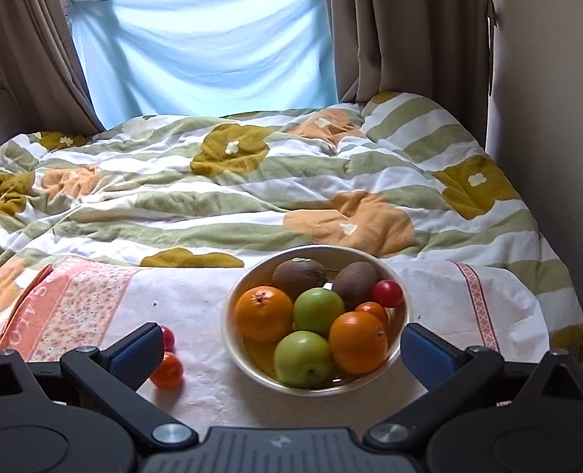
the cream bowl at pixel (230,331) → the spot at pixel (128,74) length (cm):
155.6
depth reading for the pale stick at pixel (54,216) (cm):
pale stick not visible
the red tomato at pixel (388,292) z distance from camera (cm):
37.1
